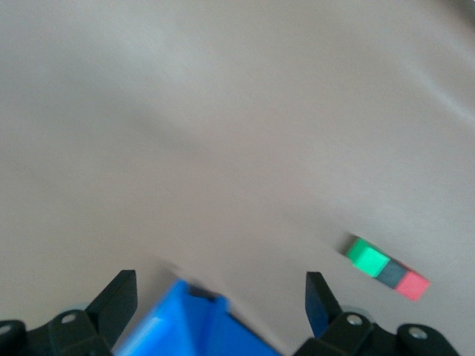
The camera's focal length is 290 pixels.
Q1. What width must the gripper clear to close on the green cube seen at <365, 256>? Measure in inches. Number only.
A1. 1.9

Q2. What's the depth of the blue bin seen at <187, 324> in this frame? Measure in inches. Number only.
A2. 13.5

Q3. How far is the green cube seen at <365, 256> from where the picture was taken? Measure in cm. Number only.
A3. 39.1

